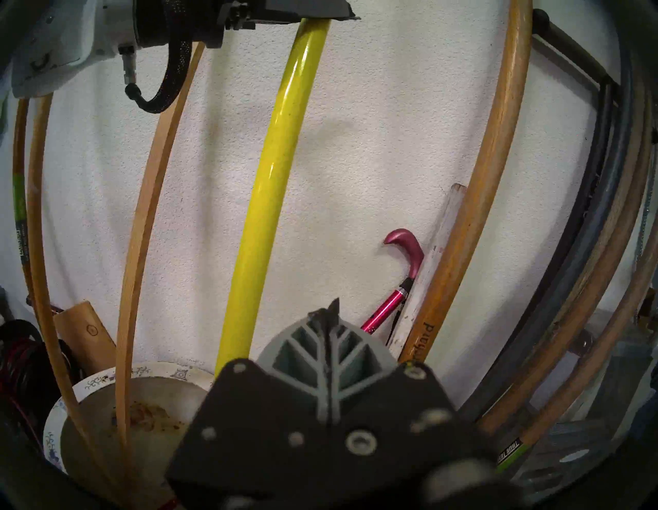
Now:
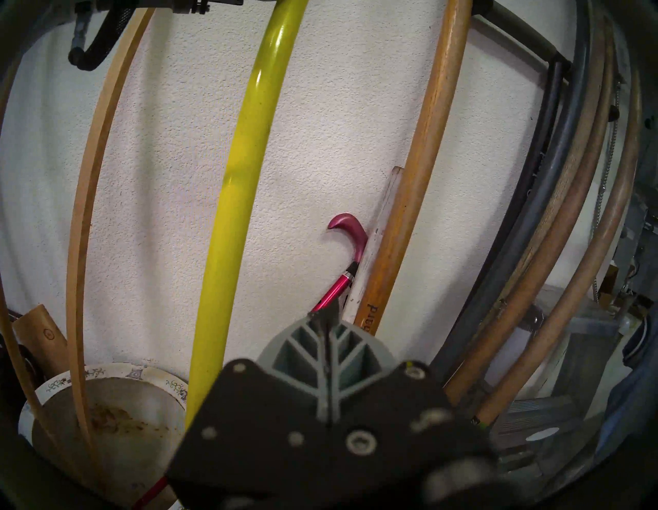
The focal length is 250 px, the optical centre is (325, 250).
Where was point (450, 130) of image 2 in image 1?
[510, 148]
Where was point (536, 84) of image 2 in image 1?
[590, 105]
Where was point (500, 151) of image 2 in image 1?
[558, 170]
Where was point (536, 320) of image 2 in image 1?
[585, 344]
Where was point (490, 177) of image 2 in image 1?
[547, 196]
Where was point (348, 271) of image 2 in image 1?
[401, 286]
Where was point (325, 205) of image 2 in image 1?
[382, 220]
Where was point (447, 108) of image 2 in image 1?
[513, 128]
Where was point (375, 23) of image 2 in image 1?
[437, 39]
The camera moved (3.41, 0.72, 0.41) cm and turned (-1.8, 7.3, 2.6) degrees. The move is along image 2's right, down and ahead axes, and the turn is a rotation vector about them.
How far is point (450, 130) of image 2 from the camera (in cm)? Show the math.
Match in image 1: (510, 148)
Lens distortion: too large to triangulate
Depth by eye ≈ 34.9 cm
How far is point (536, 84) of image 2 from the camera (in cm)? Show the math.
Match in image 1: (590, 105)
Lens distortion: too large to triangulate
Depth by eye ≈ 32.4 cm
